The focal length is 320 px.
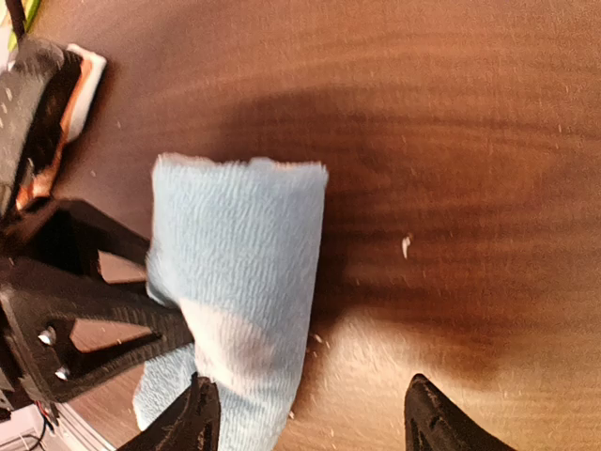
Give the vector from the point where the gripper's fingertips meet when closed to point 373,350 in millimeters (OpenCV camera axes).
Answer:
(27, -1, 33)

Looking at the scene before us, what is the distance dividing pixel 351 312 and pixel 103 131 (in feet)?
0.692

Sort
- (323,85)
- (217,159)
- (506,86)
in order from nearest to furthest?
(506,86) < (323,85) < (217,159)

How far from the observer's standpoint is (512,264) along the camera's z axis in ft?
0.329

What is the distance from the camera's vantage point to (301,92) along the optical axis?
13.1 centimetres

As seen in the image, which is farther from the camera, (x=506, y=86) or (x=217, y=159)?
(x=217, y=159)

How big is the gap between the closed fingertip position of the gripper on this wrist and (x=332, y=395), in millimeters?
50

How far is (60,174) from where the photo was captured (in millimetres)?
236

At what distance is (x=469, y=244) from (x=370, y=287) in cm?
4.2

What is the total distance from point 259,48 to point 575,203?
6.02 inches

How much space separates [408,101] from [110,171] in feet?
0.642

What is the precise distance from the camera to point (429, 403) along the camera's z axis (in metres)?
0.072

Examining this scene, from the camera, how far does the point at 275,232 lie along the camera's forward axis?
100mm

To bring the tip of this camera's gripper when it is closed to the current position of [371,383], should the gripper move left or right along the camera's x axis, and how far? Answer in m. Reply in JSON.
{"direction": "right", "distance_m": 0.027}

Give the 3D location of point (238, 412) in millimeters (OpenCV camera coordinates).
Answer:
(-28, 79, 116)

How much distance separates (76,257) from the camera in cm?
13.0

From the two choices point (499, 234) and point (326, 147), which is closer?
point (499, 234)

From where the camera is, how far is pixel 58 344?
0.098 m

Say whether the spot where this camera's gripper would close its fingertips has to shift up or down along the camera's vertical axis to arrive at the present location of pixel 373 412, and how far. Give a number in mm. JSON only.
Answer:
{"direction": "down", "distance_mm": 32}

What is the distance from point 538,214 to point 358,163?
0.240 feet

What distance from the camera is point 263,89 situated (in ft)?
0.453

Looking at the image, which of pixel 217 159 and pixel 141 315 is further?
pixel 217 159

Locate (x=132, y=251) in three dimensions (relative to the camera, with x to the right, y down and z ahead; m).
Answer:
(-0.083, 0.013, 0.139)

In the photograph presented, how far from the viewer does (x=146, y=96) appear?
0.174 m

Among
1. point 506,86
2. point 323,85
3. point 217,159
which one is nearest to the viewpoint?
point 506,86

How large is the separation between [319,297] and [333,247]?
0.075 feet

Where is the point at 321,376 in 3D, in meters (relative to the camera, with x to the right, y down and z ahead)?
(0.008, 0.070, 0.135)
